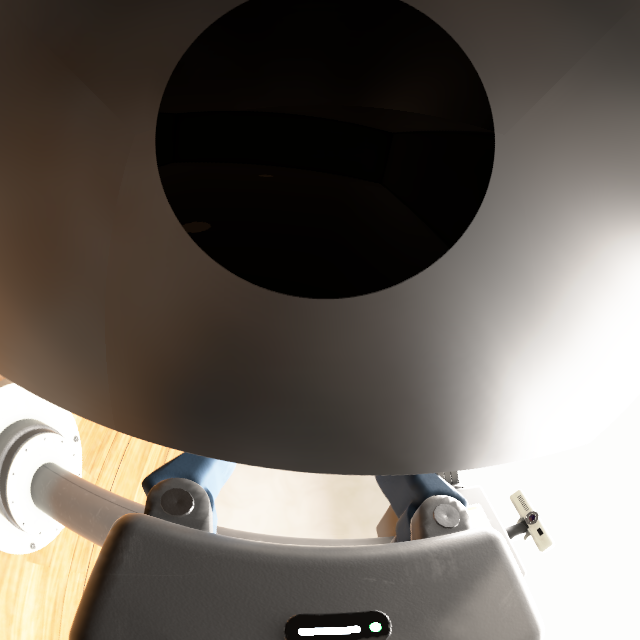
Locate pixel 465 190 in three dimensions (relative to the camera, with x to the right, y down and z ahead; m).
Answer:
(0.092, -0.082, 0.143)

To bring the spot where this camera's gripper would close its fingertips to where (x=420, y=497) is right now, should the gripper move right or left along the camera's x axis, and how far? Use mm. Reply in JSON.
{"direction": "right", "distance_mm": 41}

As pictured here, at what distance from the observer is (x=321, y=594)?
0.03m

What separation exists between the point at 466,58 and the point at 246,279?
94mm

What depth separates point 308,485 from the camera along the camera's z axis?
2829 mm

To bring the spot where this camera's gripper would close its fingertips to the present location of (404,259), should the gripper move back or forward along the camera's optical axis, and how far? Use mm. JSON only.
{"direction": "back", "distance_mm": 49}

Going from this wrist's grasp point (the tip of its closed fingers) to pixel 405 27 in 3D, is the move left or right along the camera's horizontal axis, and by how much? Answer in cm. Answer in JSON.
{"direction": "right", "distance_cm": 2.6}

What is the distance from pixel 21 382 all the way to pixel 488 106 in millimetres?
166

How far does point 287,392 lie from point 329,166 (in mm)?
390

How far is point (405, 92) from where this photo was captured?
92 millimetres

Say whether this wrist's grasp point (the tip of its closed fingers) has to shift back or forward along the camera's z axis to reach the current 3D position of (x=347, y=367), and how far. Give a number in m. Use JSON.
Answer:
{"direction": "back", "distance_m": 0.151}

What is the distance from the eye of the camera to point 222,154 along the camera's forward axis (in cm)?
33.1

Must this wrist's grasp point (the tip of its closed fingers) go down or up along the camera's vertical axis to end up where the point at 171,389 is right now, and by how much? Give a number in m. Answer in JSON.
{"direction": "up", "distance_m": 0.016}

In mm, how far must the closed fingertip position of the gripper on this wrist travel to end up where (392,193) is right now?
235

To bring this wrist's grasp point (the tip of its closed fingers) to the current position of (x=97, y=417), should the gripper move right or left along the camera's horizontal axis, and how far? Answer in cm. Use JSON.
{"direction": "left", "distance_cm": 3.2}

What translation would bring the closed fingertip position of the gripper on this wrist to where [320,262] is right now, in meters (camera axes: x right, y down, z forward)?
(0.008, -0.046, -0.069)

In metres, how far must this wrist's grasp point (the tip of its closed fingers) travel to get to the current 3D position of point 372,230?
0.09

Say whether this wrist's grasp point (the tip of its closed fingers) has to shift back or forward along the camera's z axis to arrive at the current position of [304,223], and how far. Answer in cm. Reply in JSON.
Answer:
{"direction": "back", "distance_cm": 3.2}

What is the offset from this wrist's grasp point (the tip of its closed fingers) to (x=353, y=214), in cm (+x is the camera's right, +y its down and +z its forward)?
(3.0, -9.6, 0.2)

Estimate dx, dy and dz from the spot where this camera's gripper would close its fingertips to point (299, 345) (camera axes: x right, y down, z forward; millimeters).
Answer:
(6, -22, -152)
